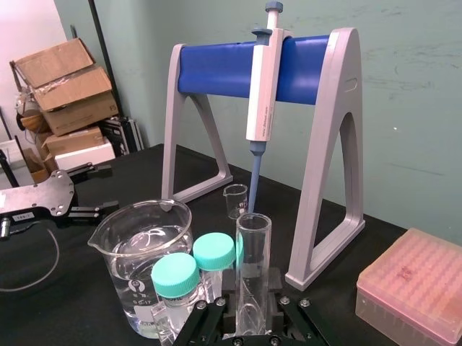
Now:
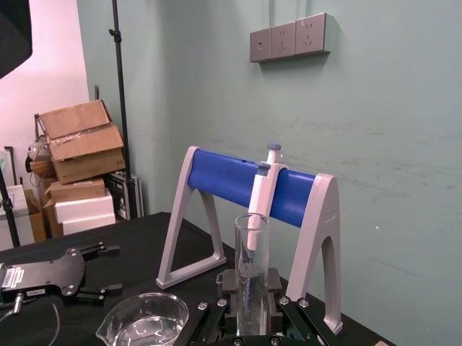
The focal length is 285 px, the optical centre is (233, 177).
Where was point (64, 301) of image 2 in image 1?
[57, 223]
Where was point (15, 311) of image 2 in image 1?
[3, 235]
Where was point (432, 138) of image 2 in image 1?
out of view
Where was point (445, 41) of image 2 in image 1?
out of view
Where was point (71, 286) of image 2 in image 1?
[60, 206]
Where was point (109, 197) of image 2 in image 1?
[108, 144]
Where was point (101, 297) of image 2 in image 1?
[96, 215]
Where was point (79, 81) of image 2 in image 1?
[52, 22]
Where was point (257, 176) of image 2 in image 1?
[256, 47]
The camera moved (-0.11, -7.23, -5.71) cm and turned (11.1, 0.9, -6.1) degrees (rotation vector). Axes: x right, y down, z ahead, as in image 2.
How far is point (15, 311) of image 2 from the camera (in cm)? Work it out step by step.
Match in image 1: (3, 235)
Lens distortion: small
Corrected for the turn = (3, 235) rotated by (-11.1, -0.9, 6.1) degrees = (-25, 269)
Shift in y = 269 - 311 = -42 px
Pixels from centre = 269 - 177 = 92 px
Depth = (focal length × move down - pixels from centre × move ahead) / shift = (285 × (-7.23) - 92 × (-5.71)) / (-42) = (-2060.55 - (-525.32)) / (-42) = -1535.23 / (-42) = 36.6 cm
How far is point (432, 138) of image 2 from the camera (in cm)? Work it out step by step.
Match in image 1: out of view, so can't triangulate
Estimated depth ≈ 58.5 cm
